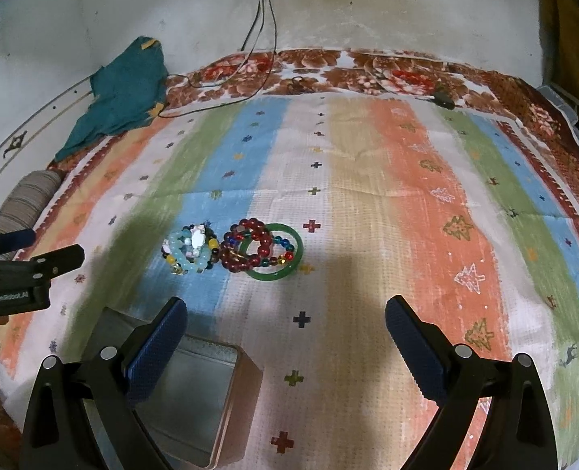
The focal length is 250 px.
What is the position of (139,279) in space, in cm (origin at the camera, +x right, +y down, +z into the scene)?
(-18.6, 5.6, 26.6)

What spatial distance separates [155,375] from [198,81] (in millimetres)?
968

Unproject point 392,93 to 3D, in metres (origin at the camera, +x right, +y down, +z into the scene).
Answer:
(0.287, -0.395, 0.571)

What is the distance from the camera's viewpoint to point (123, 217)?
346mm

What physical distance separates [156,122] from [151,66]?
41.3cm

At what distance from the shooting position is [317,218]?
298 millimetres

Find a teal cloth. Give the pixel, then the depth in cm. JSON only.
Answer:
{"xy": [125, 86], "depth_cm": 66.1}

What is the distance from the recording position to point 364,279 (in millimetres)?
240

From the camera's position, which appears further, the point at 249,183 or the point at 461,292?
the point at 249,183

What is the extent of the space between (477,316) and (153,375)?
0.275m

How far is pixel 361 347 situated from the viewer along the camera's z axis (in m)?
0.195

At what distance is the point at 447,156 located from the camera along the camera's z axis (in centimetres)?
36.7

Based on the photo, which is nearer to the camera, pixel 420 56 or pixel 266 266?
pixel 266 266

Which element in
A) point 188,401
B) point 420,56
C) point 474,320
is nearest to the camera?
point 188,401

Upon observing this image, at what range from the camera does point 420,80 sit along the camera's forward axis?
0.586m

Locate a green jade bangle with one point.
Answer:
(281, 274)

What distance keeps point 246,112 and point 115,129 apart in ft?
1.635

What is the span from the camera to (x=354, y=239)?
274 millimetres

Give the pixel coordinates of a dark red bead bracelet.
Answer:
(247,248)

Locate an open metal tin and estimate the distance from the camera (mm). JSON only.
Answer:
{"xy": [194, 402], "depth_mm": 122}

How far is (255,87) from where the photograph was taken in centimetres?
66.8
